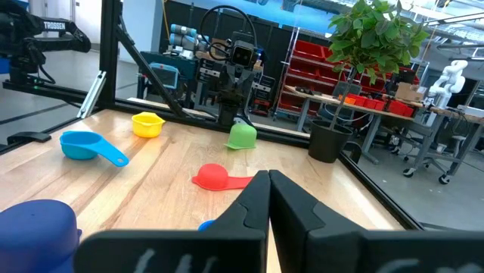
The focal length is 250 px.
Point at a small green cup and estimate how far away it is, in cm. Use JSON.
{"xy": [243, 136], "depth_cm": 64.8}
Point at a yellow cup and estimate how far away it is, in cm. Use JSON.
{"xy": [148, 122], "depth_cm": 61.2}
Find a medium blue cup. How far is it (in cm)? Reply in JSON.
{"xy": [83, 144], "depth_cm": 44.4}
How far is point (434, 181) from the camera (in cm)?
329.3
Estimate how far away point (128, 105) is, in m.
0.735
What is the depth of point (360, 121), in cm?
376.2
